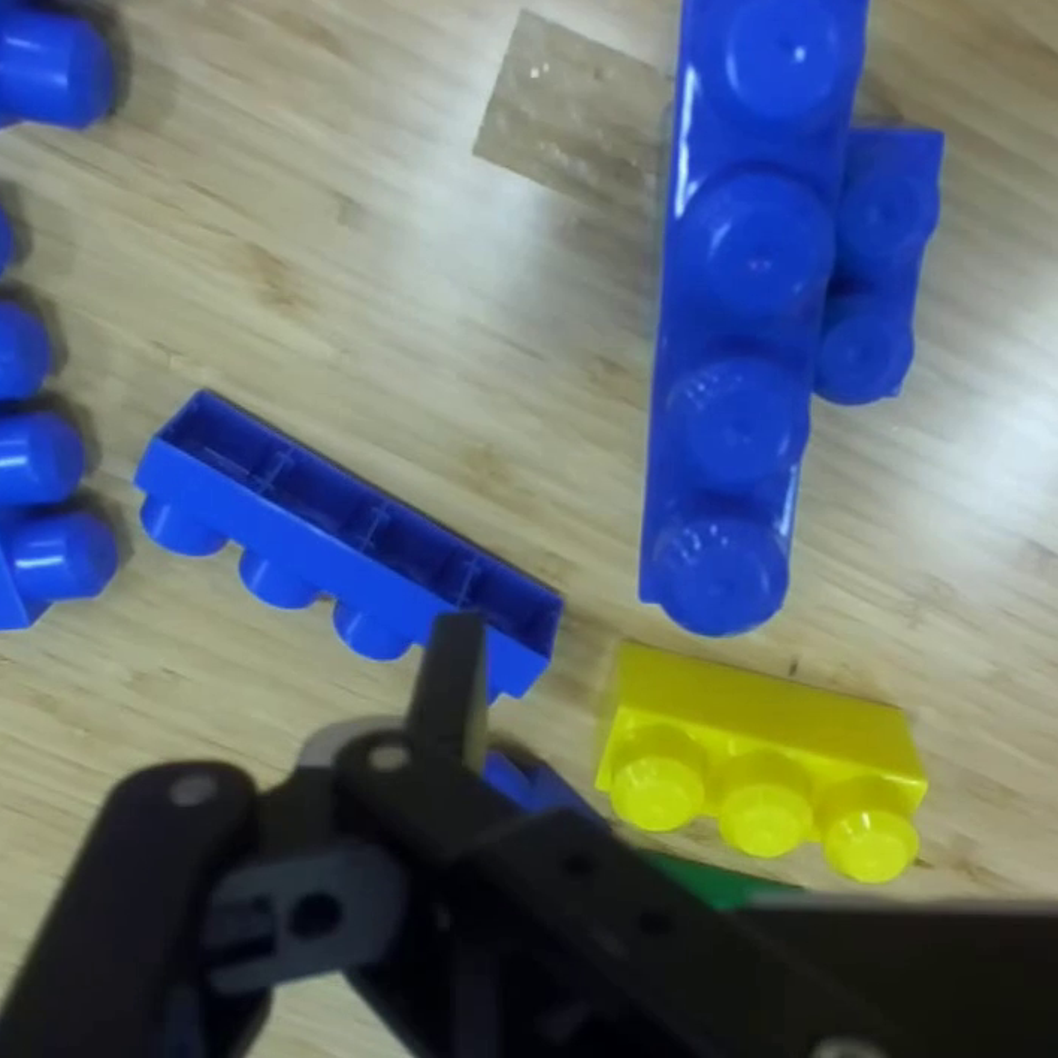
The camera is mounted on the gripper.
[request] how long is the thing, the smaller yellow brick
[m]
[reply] 0.096 meters
